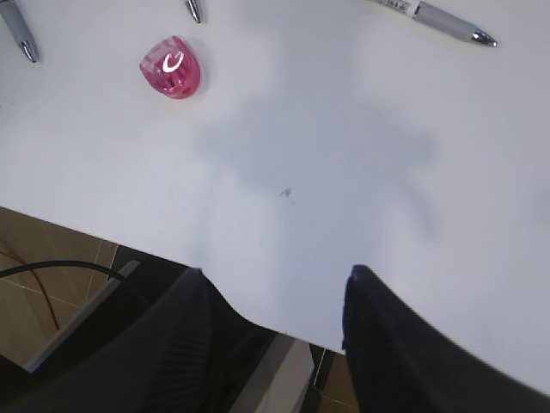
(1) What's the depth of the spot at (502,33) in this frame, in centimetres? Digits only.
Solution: 27.8
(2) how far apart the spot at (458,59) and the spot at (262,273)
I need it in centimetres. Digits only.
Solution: 19.8
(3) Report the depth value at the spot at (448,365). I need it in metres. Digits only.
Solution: 0.072
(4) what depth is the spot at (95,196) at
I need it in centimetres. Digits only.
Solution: 33.1
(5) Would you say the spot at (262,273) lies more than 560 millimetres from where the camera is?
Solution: No.
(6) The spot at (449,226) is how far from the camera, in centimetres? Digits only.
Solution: 28.2
